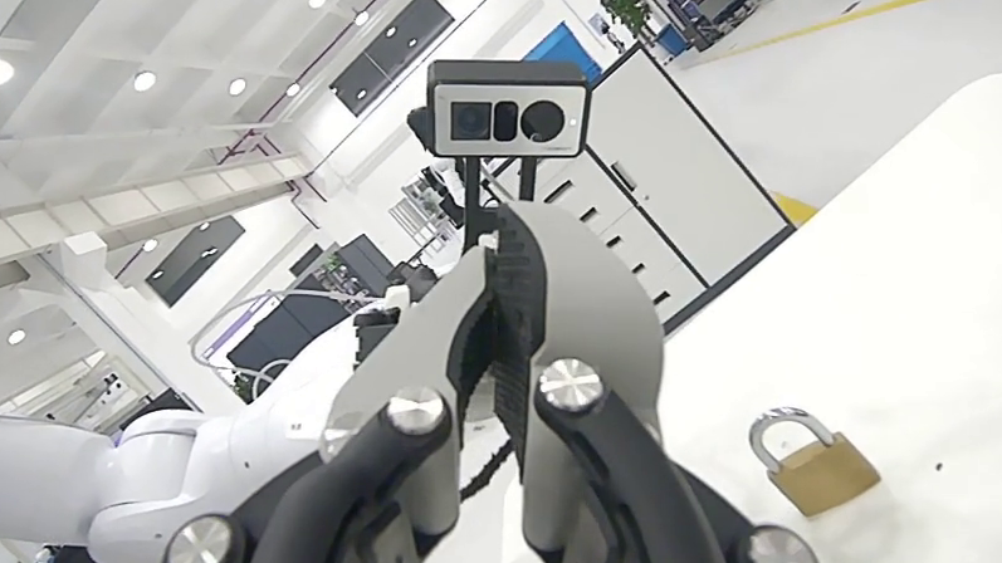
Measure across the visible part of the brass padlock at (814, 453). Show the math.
Real size ≈ 4.2 cm
Edge pixels: (777, 488), (836, 433)
Size in pixels = √((836 - 777)² + (488 - 433)²) = 81 px
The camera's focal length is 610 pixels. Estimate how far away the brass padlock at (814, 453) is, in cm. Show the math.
Distance from the camera = focal length · real size / size in pixels = 610 · 4.2 / 81 = 31.6 cm
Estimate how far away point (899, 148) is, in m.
0.524
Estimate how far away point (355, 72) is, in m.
6.034
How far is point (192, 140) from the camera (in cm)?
574.9
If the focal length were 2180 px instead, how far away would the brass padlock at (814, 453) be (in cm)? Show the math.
Distance from the camera = focal length · real size / size in pixels = 2180 · 4.2 / 81 = 113.0 cm
